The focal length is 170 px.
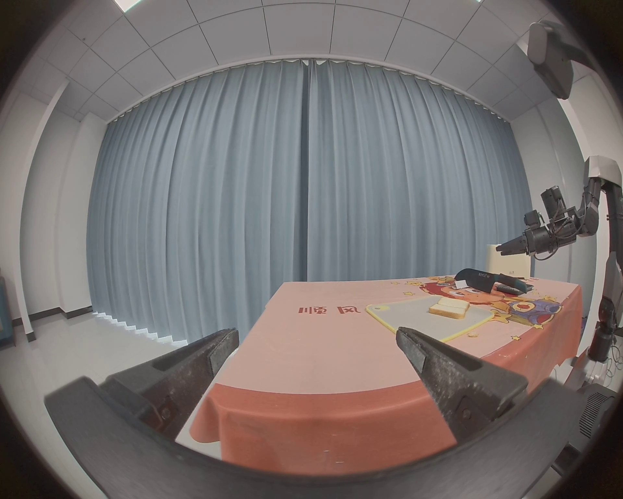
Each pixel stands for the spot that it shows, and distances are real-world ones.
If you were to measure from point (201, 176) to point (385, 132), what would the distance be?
159.5 cm

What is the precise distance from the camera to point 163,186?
116.1 centimetres

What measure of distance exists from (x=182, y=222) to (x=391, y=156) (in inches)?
71.05

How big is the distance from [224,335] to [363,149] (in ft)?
4.813

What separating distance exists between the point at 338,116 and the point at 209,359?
64.66 inches

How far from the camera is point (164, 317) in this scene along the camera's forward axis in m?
1.184

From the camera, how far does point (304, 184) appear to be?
3.882ft

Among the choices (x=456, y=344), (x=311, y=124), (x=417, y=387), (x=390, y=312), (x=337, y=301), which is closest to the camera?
(x=417, y=387)

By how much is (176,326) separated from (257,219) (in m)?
1.227

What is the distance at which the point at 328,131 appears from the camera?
1.190 meters

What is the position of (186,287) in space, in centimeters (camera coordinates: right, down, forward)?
(-102.8, 32.4, 118.8)

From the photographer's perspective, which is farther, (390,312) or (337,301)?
(337,301)

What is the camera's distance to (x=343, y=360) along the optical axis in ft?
0.651

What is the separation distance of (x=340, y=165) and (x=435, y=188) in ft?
2.793

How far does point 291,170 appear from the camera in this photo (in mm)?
1170

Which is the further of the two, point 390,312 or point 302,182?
point 302,182

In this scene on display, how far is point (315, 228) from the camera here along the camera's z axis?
46.31 inches

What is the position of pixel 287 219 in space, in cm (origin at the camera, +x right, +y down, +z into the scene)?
(-16.4, -20.1, 117.3)

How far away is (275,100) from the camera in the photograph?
1162 mm

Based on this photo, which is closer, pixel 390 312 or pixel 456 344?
pixel 456 344

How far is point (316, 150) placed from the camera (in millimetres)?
1175

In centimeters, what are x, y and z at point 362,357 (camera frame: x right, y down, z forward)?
(7.1, 14.9, 20.1)

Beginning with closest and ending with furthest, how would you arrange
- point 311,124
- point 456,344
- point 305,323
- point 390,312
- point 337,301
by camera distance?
point 456,344
point 305,323
point 390,312
point 337,301
point 311,124
